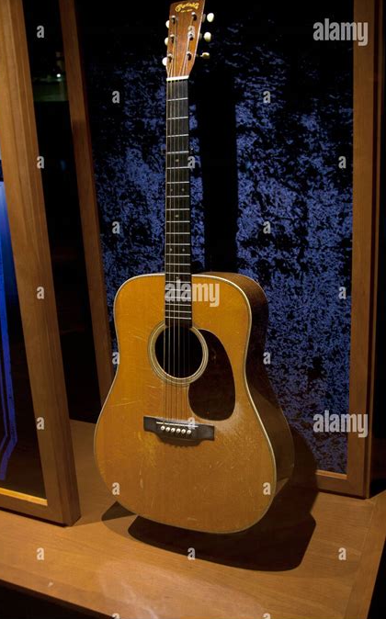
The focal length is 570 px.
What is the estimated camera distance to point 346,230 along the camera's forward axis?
4.87ft

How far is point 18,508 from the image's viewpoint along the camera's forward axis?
5.25ft

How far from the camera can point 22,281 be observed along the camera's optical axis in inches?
55.3

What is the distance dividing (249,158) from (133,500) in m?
0.95

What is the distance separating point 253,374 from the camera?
4.35 feet

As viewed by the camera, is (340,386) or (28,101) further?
(340,386)

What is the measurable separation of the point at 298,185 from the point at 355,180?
0.53 feet

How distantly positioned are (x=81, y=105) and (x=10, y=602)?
144 cm

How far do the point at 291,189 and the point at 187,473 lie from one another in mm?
783

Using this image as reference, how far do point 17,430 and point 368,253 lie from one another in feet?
3.43

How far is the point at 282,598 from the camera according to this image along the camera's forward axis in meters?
1.23

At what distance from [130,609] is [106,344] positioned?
0.86 m

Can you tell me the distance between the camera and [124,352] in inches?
56.0

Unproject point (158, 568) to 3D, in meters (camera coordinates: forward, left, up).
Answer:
(1.36, 0.08, -0.62)

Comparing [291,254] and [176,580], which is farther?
[291,254]

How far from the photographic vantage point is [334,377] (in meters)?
1.58

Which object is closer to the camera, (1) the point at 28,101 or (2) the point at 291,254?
(1) the point at 28,101

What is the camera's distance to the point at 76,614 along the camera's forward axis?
50.9 inches

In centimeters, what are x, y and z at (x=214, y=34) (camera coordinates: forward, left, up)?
(150, -6, 72)

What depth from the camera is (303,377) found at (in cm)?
162

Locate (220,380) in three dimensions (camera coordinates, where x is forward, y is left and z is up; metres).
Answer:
(1.36, -0.06, -0.17)
